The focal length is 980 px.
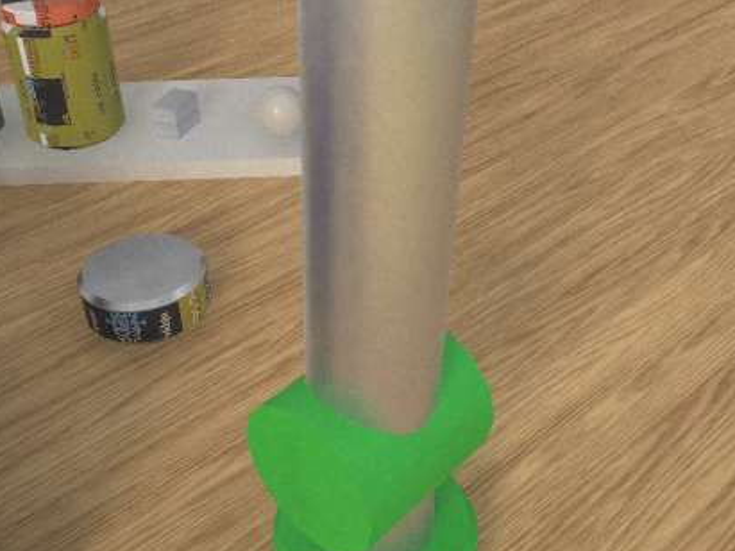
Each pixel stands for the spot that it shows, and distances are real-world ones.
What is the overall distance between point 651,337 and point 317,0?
0.409m

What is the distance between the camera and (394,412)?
393mm

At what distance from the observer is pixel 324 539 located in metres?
0.429

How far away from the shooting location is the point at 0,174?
2.623 ft

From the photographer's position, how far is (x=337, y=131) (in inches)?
12.36

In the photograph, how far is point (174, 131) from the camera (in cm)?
82.2

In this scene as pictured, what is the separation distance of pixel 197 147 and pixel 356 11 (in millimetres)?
547

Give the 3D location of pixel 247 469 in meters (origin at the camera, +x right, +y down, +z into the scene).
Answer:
(-0.066, 0.107, 0.551)

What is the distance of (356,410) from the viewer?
0.392 m

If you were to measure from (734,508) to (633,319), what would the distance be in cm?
15.7

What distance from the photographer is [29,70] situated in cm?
77.0

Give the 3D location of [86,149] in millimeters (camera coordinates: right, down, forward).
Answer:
(-235, -105, 816)

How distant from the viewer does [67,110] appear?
0.789 meters
